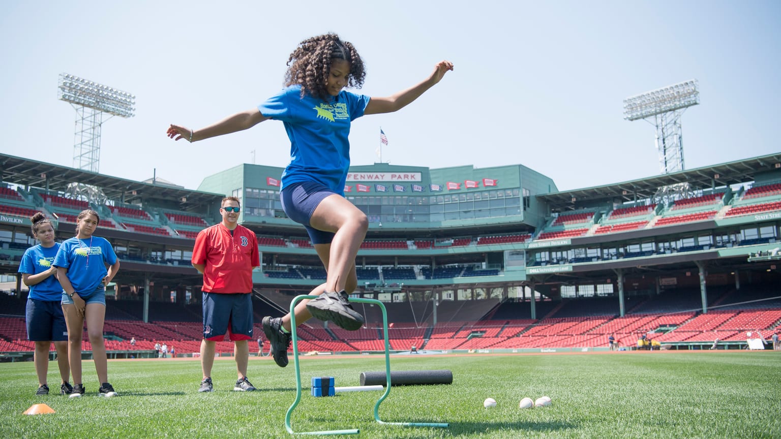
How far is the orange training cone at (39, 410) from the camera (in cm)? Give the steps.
Endpoints: (23, 413), (55, 411)
Actual size ~ 26.8 cm
Apparent size = sqrt((55 - 23)**2 + (413 - 411)**2) = 32 px
Focal length ~ 550 px
Depth = focal length * actual size / apparent size = 550 * 26.8 / 32 = 460.6 cm
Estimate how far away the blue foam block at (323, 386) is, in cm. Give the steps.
Endpoints: (311, 390), (334, 390)
Actual size ~ 17.4 cm
Apparent size = 334 - 311 = 23 px
Depth = focal length * actual size / apparent size = 550 * 17.4 / 23 = 416.1 cm
